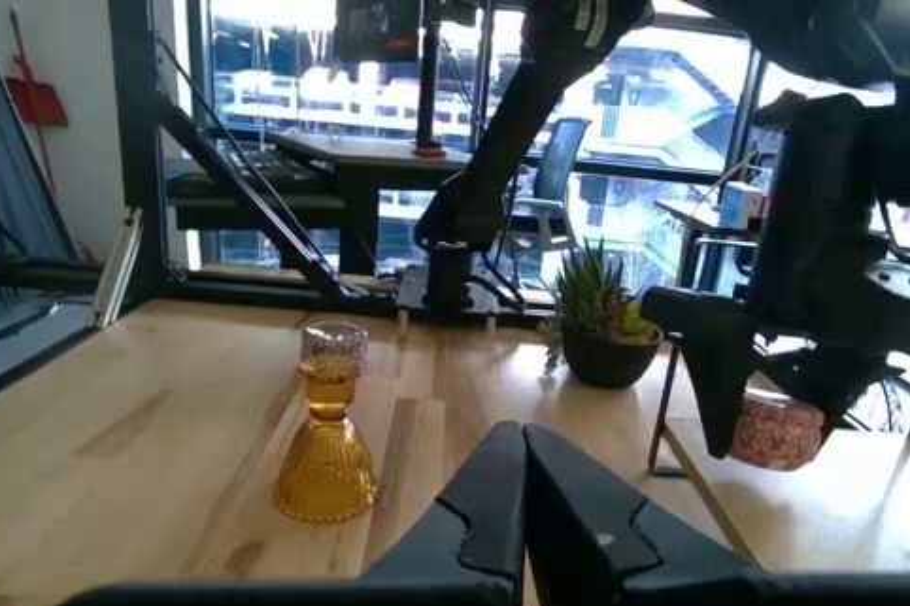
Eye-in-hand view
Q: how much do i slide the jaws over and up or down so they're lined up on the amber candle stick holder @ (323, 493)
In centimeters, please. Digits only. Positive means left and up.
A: 10.3, -16.8
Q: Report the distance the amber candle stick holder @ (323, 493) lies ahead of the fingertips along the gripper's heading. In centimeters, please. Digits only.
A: 22.9
